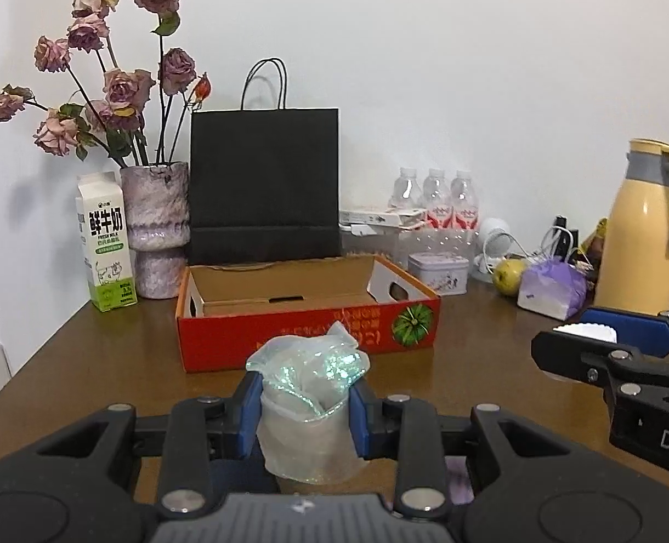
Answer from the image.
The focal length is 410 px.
**Question:** How far do you reckon the red box @ column 233, row 340 is from the point at column 434, row 281 in centimetres? Format: JSON
**Answer:** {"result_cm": 40.4}

**Question:** What's the depth to the point at column 488, row 177 in centimetres? Format: JSON
**Answer:** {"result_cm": 83.3}

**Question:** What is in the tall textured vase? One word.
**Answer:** Flowers

**Question:** distance between the crinkly plastic bag @ column 309, row 403 and the point at column 591, row 199 in centimetres? Format: JSON
**Answer:** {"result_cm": 102.8}

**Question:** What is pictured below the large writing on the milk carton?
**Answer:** There is a line drawing of a cow on it.

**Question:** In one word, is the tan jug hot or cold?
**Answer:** I can't tell from the photo.

**Question:** Report the point-to-point distance between the point at column 368, row 33 and the table @ column 114, row 354. Give it in centimetres. Format: JSON
**Answer:** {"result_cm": 73.1}

